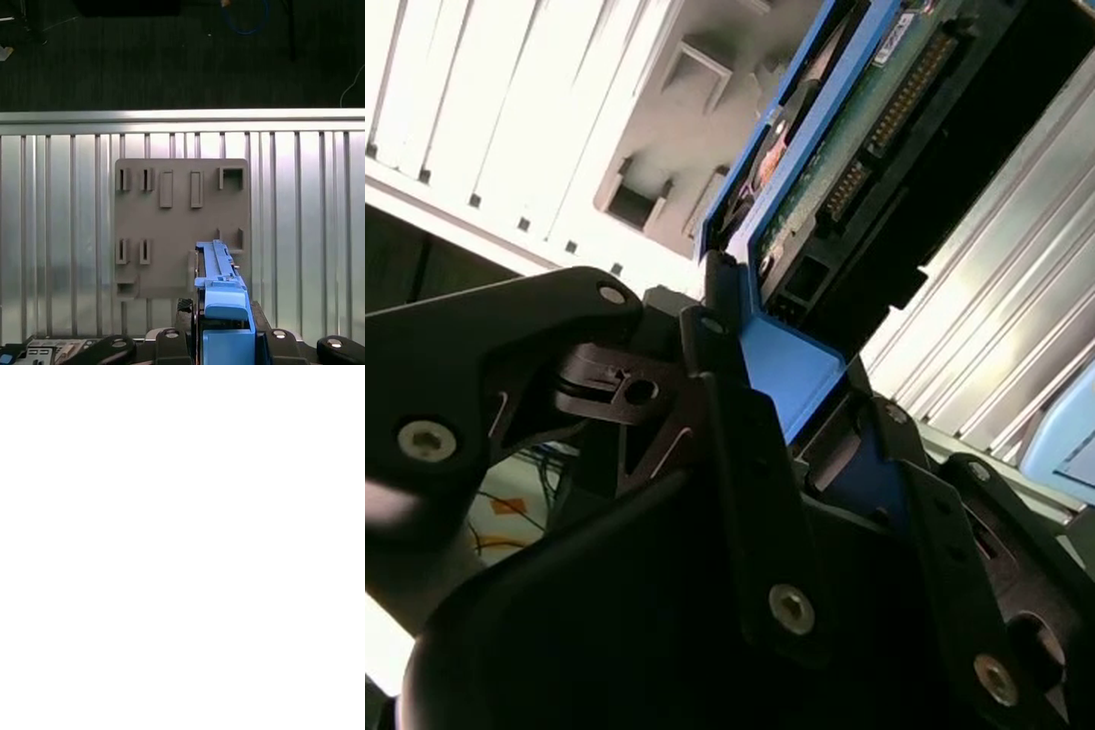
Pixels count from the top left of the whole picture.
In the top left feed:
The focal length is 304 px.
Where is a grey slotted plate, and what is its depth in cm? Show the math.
Location: (178, 219)
Edge pixels: (114, 230), (249, 228)
Span in the image = √((249 − 114)² + (230 − 228)²) = 135 px
Real span ≈ 21.0 cm
Distance = focal length × real span / span in the image = 304 × 21.0 / 135 = 47.3 cm
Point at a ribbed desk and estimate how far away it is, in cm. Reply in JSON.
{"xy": [338, 228], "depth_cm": 48.2}
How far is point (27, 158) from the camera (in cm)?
47.8
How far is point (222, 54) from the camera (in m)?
1.30
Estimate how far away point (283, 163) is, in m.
0.48
